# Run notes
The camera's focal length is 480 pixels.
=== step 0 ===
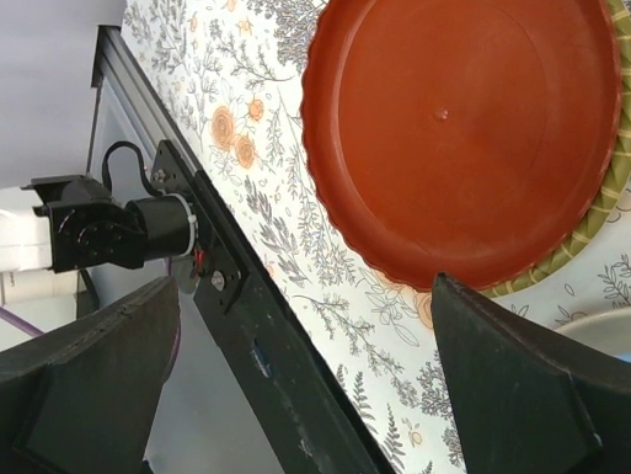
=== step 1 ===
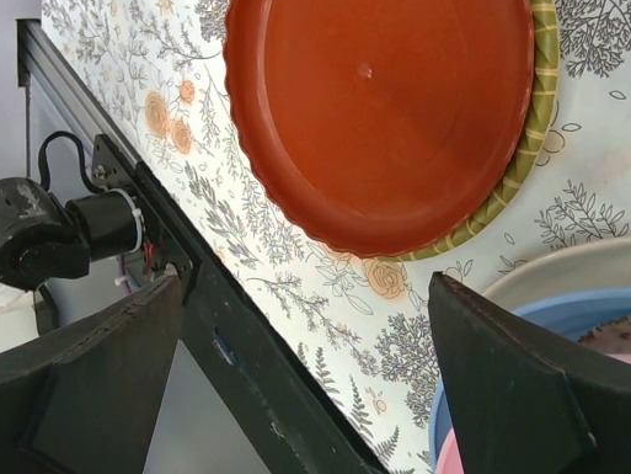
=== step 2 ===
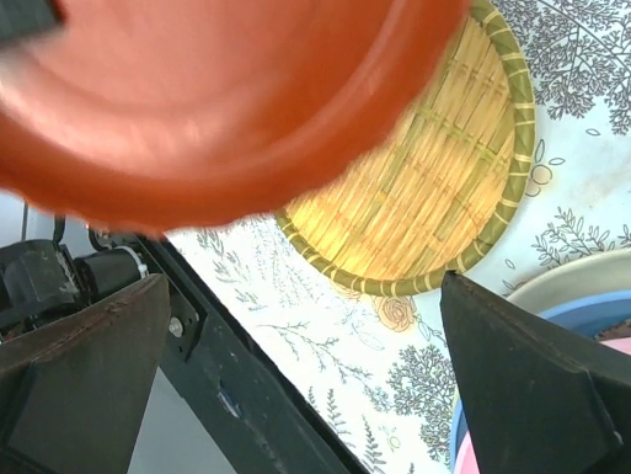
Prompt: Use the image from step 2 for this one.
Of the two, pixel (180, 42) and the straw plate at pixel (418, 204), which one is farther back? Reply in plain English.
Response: I'd go with the straw plate at pixel (418, 204).

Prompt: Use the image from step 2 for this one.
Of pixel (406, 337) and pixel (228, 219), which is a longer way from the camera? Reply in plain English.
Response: Pixel (406, 337), it's more distant.

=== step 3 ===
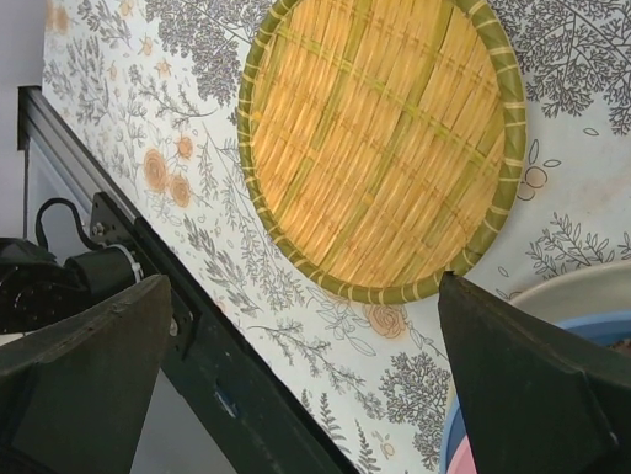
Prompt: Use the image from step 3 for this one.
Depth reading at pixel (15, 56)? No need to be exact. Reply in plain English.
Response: It's roughly 56 cm from the lens.

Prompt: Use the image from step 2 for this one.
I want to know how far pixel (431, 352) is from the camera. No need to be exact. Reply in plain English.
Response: I'd estimate 29 cm.

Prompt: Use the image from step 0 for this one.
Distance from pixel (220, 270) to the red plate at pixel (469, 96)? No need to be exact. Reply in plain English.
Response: The distance is about 31 cm.

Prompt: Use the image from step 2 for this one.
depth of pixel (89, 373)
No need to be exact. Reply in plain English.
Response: 10 cm.

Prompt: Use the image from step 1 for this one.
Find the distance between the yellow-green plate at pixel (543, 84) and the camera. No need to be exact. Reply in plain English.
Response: It's roughly 17 cm from the lens.

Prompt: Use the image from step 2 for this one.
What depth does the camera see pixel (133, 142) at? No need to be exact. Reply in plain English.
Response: Around 15 cm.

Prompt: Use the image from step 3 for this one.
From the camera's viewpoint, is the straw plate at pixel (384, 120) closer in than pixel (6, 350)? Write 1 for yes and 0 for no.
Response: 0

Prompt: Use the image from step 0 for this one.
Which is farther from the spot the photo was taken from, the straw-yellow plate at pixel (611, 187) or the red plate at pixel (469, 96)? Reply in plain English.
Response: The red plate.

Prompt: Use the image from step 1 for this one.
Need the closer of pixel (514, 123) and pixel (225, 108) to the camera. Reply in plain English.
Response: That's pixel (514, 123).

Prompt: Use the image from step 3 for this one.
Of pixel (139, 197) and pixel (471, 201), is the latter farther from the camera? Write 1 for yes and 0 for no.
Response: 0

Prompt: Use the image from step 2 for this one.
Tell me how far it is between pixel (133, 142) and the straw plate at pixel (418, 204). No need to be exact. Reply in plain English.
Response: Just about 16 cm.

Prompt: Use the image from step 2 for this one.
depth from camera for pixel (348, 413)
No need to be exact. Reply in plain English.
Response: Approximately 34 cm.

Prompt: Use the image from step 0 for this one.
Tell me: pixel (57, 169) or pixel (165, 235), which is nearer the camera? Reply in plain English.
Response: Pixel (165, 235), I think.

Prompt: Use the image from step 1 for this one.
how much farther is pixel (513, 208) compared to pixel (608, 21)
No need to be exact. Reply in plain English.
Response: 4 cm behind.

